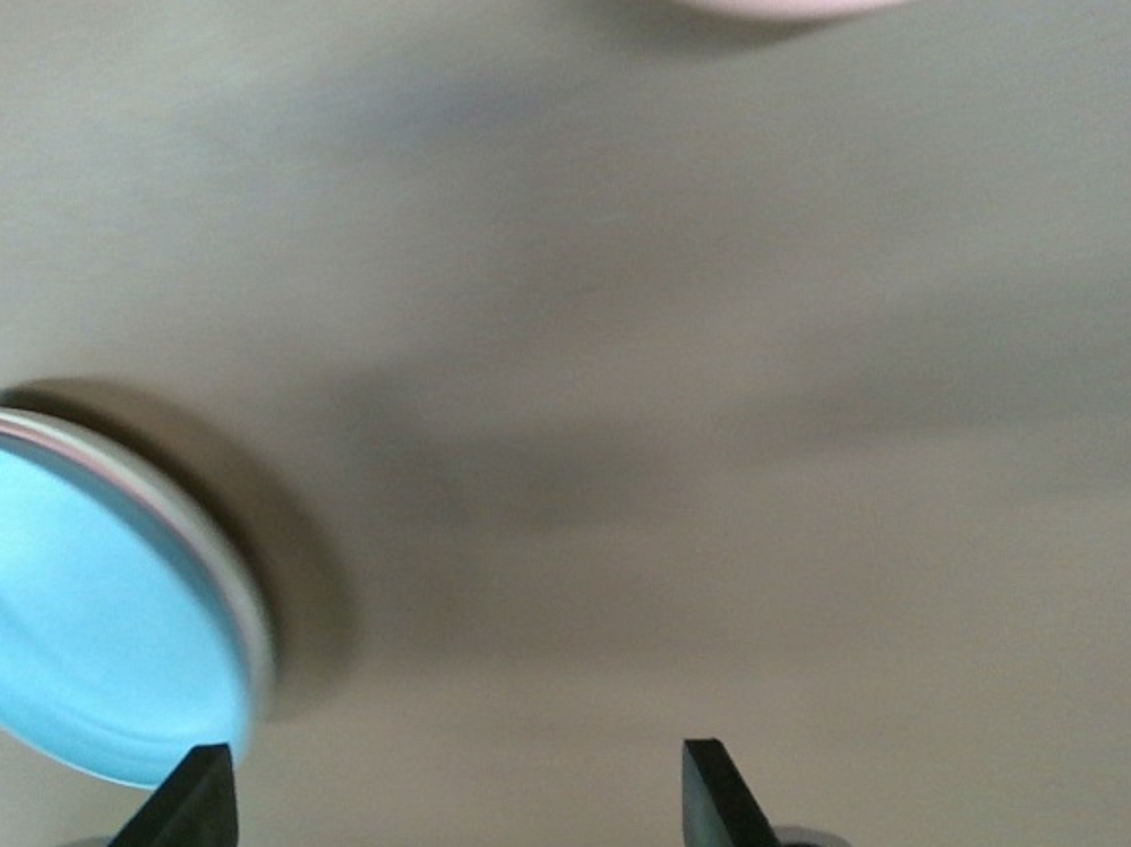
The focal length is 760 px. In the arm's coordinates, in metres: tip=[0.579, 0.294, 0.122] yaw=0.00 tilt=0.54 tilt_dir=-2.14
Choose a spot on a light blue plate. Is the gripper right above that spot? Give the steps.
Light blue plate: pixel (59, 604)
Going straight down, the gripper lands at: (586, 461)
Error right in the image ≈ -0.235 m
Error up in the image ≈ -0.095 m
Image right, in the arm's axes = (cos(yaw), sin(yaw)) = (cos(0.00), sin(0.00)) = (1.000, 0.000)
Image up, in the arm's axes = (-sin(yaw), cos(yaw)) = (0.000, 1.000)
Move = error right * image right + error up * image up = -0.235 * (1.000, 0.000) + (-0.095) * (0.000, 1.000) = (-0.235, -0.095) m
Goal = tip + move = (0.579, 0.294) + (-0.235, -0.095) = (0.344, 0.199) m
Length of the move = sqrt((-0.235)^2 + (-0.095)^2) = 0.253 m
Lined up (within 0.02 m)? 0.253 >= 0.02, so no
